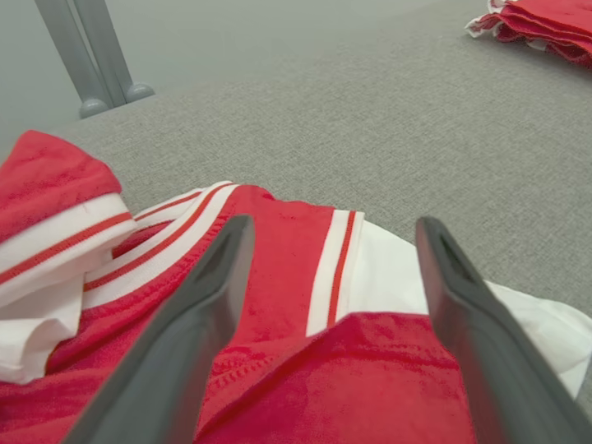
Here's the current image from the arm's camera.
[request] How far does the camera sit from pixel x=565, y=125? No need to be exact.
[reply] 0.28m
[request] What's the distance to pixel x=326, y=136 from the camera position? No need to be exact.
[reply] 0.28m
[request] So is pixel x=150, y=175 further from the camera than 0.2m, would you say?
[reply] Yep
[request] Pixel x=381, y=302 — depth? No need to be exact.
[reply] 0.18m
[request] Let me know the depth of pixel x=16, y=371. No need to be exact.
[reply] 0.14m
